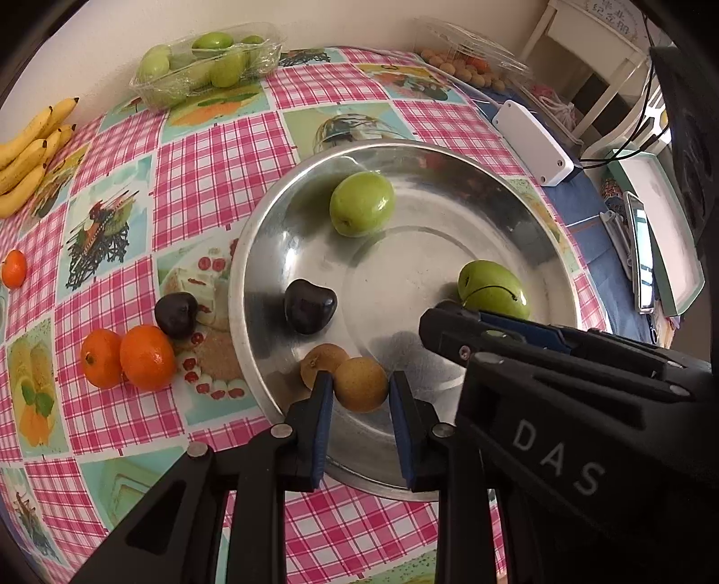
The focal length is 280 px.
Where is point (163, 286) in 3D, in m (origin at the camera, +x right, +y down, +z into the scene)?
(-0.128, -0.015, 0.149)

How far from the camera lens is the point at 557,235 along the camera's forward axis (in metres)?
0.223

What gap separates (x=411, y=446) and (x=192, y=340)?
0.453 ft

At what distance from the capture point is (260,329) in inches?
5.20

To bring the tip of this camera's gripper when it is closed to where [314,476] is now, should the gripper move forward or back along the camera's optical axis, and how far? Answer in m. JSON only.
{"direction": "back", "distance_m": 0.066}

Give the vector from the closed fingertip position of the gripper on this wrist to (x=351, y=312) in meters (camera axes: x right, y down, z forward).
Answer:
(-0.004, -0.032, 0.034)

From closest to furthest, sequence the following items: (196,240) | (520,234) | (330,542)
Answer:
(330,542), (196,240), (520,234)

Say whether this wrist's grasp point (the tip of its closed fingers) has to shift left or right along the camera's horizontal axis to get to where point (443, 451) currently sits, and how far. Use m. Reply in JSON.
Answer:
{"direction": "right", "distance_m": 0.025}

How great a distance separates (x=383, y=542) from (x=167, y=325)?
0.181 meters

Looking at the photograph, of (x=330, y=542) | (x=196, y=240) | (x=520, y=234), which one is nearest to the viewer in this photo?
(x=330, y=542)

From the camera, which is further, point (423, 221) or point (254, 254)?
point (423, 221)

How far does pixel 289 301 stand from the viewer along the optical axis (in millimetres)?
140

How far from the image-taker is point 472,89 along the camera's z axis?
10.50 inches

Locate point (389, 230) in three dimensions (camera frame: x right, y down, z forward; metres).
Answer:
(0.022, -0.055, 0.186)

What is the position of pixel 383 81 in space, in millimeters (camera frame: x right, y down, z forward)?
(31, -281, 253)

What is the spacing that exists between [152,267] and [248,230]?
86 mm

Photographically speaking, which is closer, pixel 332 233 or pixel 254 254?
pixel 254 254

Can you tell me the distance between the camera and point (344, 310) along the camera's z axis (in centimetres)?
16.5

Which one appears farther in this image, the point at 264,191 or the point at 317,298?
the point at 264,191

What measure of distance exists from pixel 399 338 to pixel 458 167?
0.140 m

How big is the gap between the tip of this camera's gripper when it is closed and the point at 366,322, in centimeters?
4.4

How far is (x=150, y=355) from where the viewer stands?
110 mm

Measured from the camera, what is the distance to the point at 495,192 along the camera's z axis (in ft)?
0.615

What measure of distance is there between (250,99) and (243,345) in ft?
0.848

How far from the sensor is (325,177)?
0.538ft

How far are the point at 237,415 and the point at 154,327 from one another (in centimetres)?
6.8

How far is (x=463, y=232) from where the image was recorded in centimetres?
19.7
